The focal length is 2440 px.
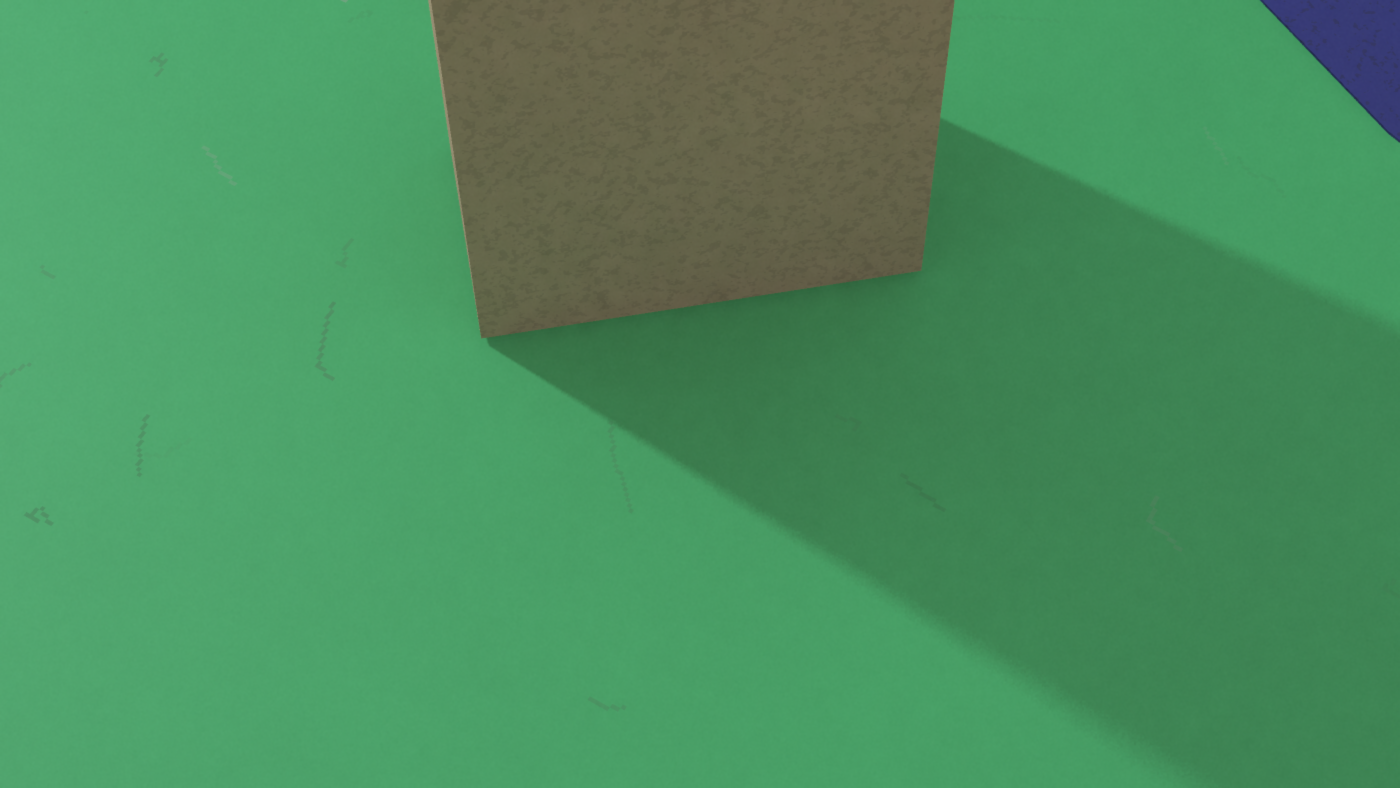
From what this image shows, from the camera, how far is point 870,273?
0.406 metres

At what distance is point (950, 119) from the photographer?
42.6 centimetres

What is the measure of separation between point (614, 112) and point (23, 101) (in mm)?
128

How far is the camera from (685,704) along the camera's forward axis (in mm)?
367

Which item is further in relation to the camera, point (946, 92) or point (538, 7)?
point (946, 92)

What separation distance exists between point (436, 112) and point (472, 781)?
12.6 cm

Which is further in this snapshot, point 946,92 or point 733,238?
point 946,92

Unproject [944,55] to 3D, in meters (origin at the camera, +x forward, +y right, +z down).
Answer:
(0.361, 0.036, -0.050)

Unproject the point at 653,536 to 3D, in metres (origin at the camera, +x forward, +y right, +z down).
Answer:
(0.382, -0.007, 0.022)

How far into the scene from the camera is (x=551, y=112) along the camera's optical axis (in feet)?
1.166

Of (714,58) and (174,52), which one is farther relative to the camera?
(174,52)

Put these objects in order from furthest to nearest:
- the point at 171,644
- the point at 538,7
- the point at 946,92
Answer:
the point at 946,92, the point at 171,644, the point at 538,7

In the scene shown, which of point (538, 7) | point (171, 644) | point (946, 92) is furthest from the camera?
point (946, 92)

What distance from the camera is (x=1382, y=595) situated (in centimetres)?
37.6

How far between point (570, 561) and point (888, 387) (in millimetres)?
60

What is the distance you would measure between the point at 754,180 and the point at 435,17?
66mm

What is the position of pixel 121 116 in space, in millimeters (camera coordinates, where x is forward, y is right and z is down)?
(427, -101, -49)

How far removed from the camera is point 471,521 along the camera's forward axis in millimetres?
384

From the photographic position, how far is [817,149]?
14.75 inches

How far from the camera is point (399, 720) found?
0.366m

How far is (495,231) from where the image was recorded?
377mm

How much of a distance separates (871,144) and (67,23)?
156 millimetres

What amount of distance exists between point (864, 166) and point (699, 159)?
27 mm
